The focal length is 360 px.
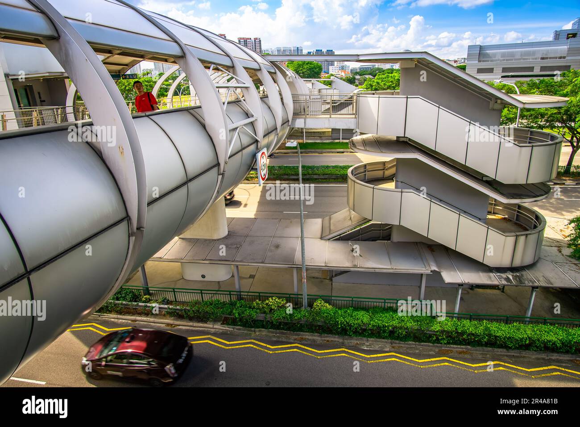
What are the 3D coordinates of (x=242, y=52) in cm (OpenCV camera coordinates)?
(-207, -695, 1556)

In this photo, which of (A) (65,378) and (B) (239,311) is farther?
(B) (239,311)

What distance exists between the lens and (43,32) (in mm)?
4508

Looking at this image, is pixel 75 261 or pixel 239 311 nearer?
pixel 75 261

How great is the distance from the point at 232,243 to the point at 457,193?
1087 centimetres

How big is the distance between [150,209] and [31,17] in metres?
2.96

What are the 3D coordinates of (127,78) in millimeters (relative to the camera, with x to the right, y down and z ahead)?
(-27107, -22496, 60000)

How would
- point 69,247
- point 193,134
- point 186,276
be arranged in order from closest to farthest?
point 69,247 < point 193,134 < point 186,276

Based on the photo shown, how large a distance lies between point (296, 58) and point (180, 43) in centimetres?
1174

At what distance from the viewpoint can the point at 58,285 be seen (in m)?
4.32

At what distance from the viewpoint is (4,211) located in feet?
11.7

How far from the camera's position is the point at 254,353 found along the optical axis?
14.5 metres

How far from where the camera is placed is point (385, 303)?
1616cm

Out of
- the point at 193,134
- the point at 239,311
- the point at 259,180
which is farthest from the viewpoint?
the point at 239,311

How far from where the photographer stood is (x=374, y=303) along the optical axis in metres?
16.6

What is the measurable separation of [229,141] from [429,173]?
10094 millimetres

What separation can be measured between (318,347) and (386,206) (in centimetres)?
653

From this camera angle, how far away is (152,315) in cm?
1686

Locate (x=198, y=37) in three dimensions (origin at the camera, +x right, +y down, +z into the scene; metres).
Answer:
(-2.75, -5.26, 10.78)

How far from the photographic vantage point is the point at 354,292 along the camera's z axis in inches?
727

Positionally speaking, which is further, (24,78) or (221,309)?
(24,78)

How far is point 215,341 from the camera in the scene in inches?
600

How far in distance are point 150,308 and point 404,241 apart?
12671 mm
